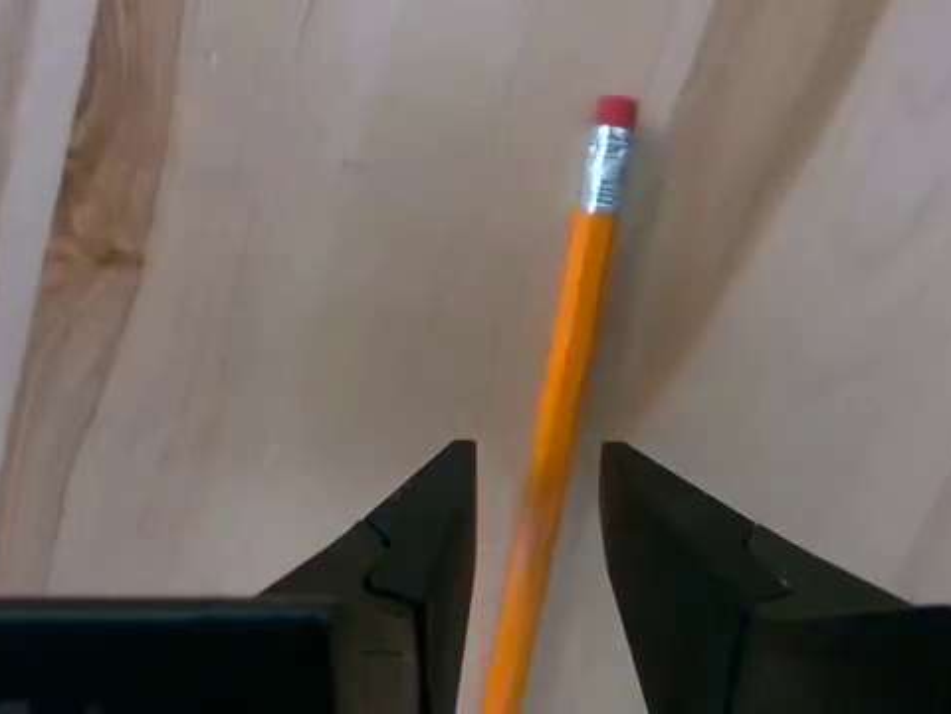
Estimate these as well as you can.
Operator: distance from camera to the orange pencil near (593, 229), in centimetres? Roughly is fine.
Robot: 11
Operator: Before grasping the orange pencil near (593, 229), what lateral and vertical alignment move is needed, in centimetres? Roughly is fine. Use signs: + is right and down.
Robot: [1, -4]
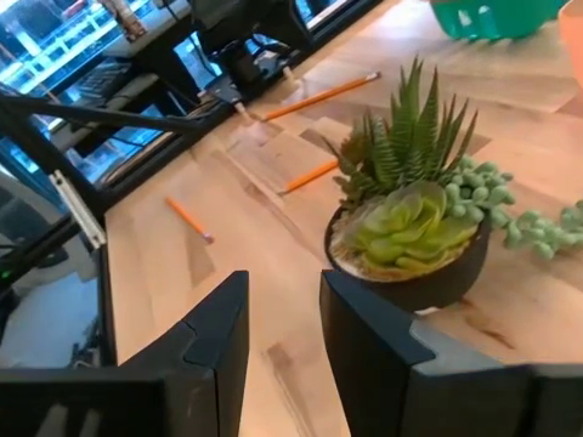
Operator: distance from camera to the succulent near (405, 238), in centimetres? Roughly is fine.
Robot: 22
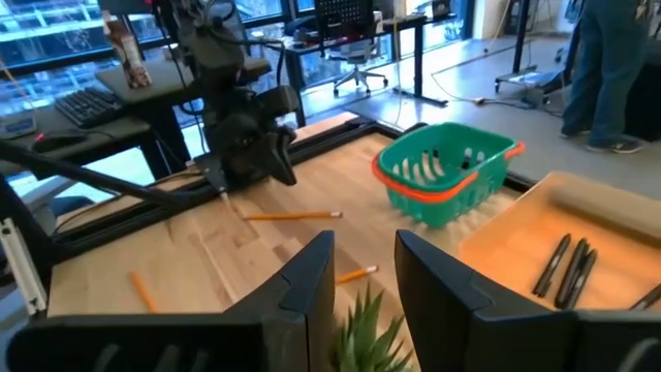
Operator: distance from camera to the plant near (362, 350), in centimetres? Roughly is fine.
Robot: 27
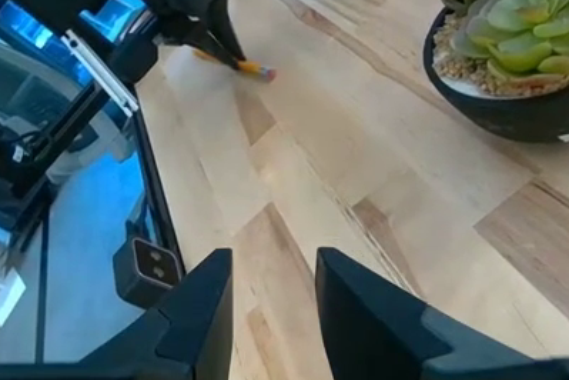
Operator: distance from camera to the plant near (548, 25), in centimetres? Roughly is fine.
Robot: 18
